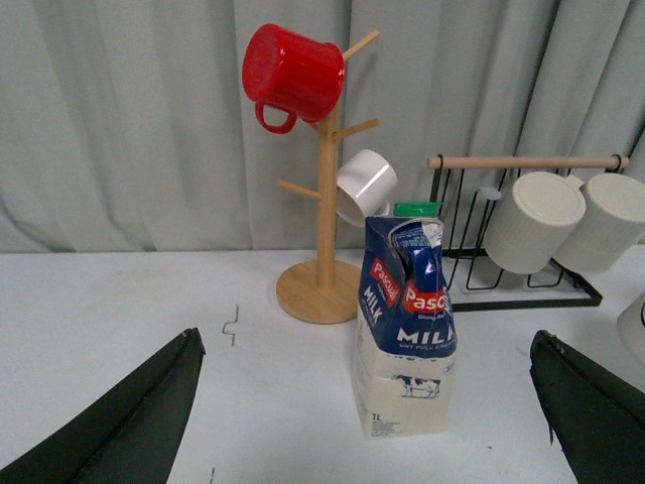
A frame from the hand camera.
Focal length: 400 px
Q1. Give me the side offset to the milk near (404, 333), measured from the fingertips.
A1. 4.9 centimetres right.

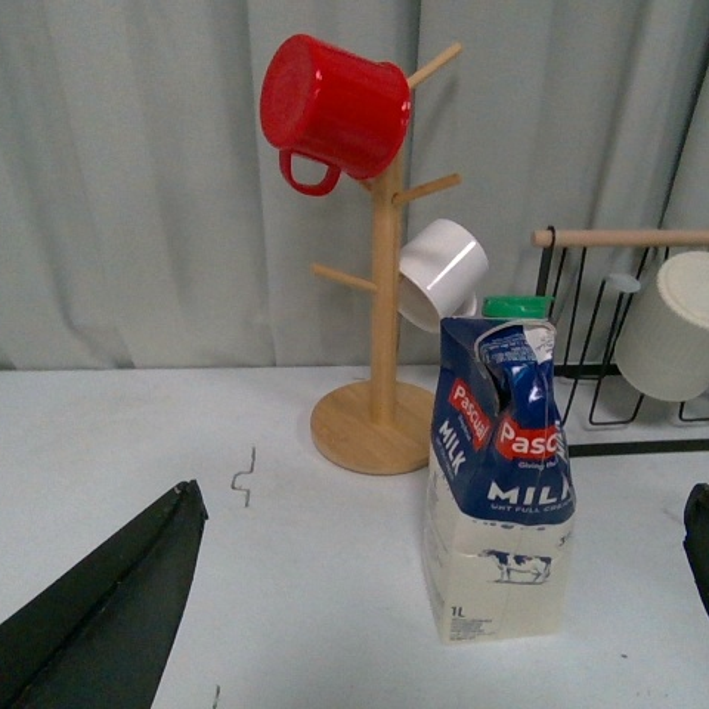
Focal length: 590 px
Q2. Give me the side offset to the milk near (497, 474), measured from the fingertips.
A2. 4.6 centimetres right.

